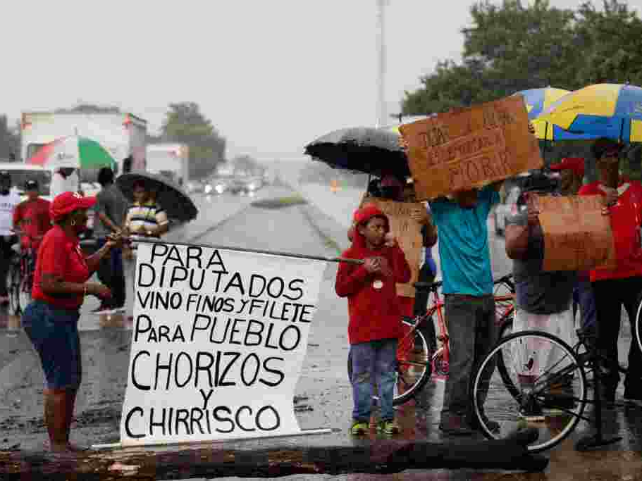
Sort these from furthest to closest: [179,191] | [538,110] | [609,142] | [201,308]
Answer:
[179,191]
[538,110]
[609,142]
[201,308]

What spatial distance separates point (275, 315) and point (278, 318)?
25 mm

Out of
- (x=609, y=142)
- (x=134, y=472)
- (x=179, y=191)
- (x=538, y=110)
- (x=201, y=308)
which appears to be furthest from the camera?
(x=179, y=191)

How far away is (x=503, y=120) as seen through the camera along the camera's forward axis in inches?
275

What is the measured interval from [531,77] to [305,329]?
49357 mm

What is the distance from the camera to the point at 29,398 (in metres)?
9.23

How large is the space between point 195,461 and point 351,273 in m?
1.85

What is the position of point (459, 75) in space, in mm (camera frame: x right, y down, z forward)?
(6877, -8245, 55443)

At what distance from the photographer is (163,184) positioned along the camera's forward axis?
1304 cm

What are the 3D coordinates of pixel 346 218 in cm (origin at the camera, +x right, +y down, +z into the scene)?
(103, -88, 4515)

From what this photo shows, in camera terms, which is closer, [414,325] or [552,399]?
[552,399]

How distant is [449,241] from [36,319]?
8.53 feet

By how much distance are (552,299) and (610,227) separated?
63 cm

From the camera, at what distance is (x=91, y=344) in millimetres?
11894

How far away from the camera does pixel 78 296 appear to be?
22.1 feet

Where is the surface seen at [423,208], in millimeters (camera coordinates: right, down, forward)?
(773, -240, 8428)

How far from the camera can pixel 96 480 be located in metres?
5.59

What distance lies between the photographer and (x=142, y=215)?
13452 mm

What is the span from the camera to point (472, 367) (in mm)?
7101

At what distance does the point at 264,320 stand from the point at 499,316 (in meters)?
3.03

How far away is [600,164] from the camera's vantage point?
801 cm

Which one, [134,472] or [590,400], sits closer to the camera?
[134,472]

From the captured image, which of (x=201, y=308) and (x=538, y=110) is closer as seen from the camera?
(x=201, y=308)
